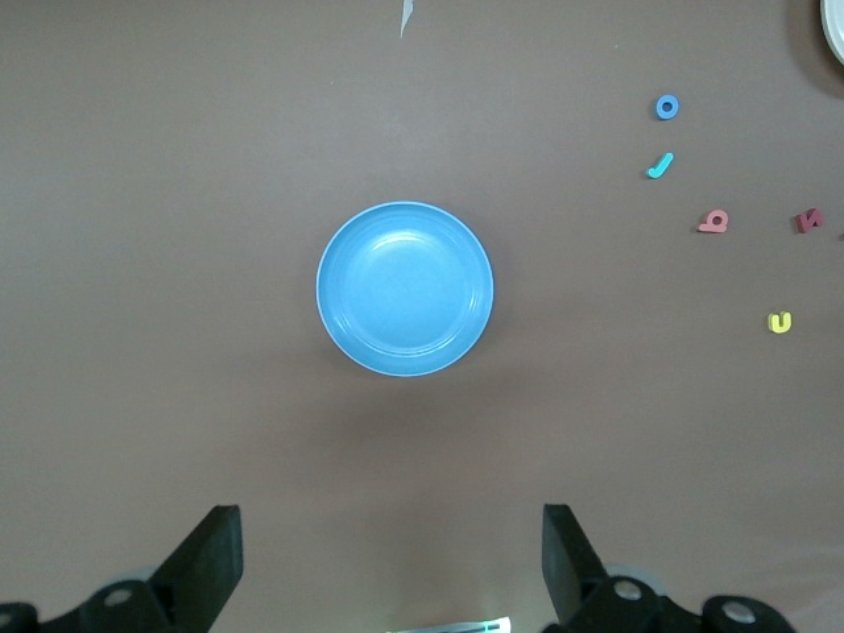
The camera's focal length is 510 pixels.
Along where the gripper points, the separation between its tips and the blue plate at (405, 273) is 42.9 centimetres.
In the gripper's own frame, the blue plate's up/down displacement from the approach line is 8.0 centimetres up.
